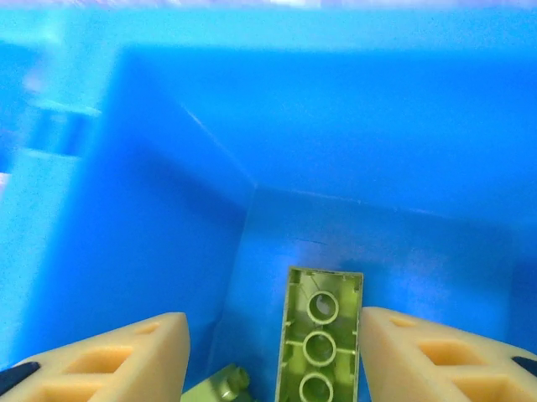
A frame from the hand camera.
Prompt: Left or right: where is the bin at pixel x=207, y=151 relative to the jaws?
Response: left

Prompt: With 10 cm more along my pointing direction, would I still be short of the bin? (Y/N)
Response: N

